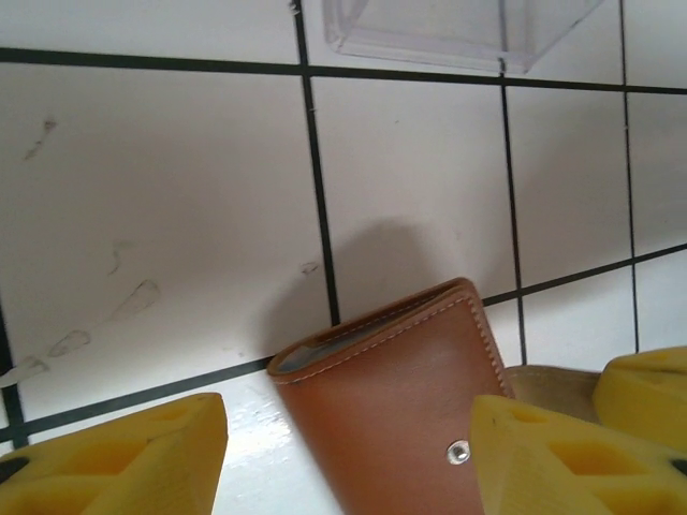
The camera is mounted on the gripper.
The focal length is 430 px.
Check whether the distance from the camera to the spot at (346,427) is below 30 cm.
yep
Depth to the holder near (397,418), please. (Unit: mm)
137 mm
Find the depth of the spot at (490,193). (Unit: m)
0.194 m
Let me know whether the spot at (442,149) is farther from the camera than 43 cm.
nope
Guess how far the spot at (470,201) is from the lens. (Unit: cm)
18.9 cm
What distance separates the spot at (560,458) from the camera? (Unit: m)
0.068 m
